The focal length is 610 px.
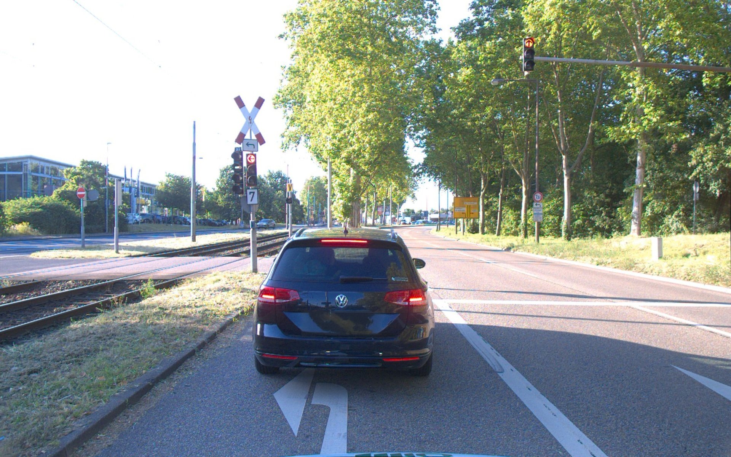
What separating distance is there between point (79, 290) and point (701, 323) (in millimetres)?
12406

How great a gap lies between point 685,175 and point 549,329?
29.9 m

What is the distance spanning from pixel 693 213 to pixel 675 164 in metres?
3.91

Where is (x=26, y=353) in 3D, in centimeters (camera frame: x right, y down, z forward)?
(-367, 131, 654)

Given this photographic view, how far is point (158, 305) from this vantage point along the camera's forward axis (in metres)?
9.90

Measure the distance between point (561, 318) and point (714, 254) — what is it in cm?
1296

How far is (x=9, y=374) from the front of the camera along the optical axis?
5.58 m

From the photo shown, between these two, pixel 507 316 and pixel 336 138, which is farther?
pixel 336 138

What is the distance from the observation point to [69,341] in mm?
7281

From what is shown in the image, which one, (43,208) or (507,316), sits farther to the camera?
(43,208)

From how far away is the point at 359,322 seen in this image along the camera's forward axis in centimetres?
543

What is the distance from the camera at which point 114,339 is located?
7.25 meters

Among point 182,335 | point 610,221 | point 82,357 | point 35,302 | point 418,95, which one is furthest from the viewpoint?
point 610,221

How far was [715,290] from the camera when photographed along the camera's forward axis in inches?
608

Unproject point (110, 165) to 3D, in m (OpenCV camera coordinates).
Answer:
(-31.60, -6.88, 74.38)

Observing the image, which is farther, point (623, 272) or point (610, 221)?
point (610, 221)

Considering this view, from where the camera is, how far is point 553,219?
201 feet

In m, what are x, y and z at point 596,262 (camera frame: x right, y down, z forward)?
(8.96, 1.42, 24.56)

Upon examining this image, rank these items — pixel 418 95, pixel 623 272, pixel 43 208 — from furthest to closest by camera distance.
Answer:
1. pixel 43 208
2. pixel 418 95
3. pixel 623 272

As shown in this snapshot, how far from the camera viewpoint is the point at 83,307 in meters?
10.6

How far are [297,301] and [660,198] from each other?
36405 mm

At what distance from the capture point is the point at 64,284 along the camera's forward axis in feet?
50.9

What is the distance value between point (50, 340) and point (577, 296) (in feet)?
34.0
